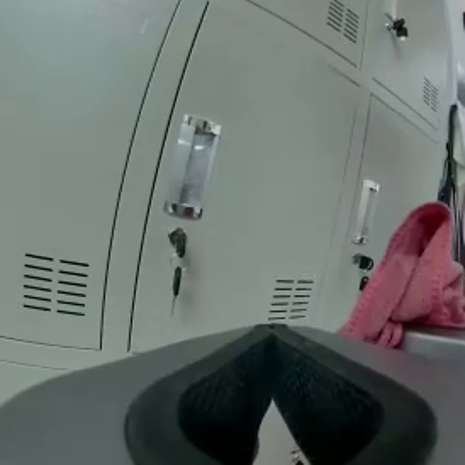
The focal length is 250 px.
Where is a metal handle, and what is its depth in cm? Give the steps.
Position in the image: (199, 136)
Opposite edges: (179, 218), (202, 118)
Span in pixels = √((202 - 179)² + (218 - 118)²) = 103 px
True span ≈ 11.1 cm
Depth = focal length · true span / span in pixels = 250 · 11.1 / 103 = 26.9 cm
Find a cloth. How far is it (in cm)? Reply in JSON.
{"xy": [418, 280], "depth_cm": 12.6}
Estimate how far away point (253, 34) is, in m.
0.289
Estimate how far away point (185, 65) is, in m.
0.256
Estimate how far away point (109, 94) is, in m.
0.222
